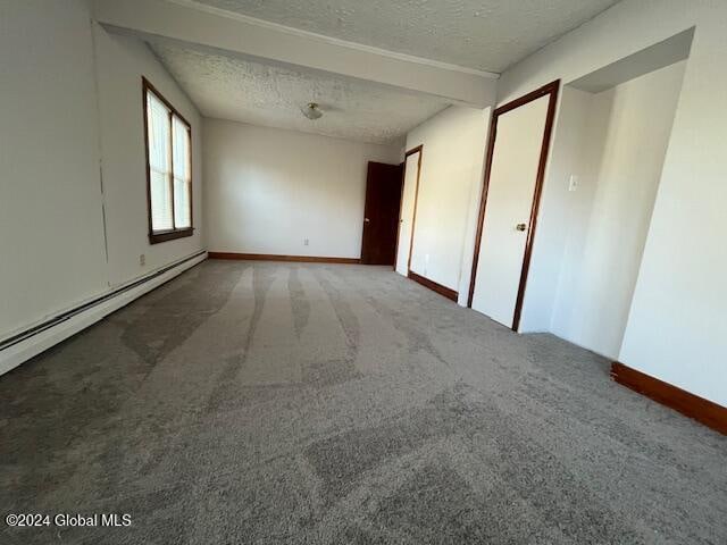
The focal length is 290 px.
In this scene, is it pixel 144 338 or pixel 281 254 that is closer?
pixel 144 338

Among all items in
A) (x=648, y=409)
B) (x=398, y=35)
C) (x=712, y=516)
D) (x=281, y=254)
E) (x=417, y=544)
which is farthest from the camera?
(x=281, y=254)

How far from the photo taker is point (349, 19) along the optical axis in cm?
235

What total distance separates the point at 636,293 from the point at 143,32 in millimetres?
3949

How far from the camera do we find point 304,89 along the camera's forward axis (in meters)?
3.65

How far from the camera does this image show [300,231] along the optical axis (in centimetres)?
585

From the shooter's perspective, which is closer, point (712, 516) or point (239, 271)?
point (712, 516)

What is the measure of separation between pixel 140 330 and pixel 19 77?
159cm

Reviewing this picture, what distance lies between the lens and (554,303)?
9.02ft

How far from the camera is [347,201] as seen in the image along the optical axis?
5.99 meters

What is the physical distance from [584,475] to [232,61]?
4262mm

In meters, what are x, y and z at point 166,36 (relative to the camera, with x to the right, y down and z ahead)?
(-1.53, -1.83, 2.29)

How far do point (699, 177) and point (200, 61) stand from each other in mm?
4297

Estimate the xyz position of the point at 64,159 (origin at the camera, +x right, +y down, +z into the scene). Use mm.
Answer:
(-1934, -730, 1902)

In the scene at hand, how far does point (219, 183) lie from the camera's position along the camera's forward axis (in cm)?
536

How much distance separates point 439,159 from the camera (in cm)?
421

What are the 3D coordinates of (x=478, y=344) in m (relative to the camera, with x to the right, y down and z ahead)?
(0.92, 0.58, 2.36)

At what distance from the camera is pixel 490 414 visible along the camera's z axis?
1.46 m

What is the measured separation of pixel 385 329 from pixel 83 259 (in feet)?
7.58

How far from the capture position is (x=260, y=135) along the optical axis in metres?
5.38

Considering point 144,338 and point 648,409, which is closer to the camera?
point 648,409

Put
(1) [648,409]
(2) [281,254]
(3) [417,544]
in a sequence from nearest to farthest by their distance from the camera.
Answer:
(3) [417,544] → (1) [648,409] → (2) [281,254]

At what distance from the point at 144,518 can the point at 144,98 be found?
3.57m
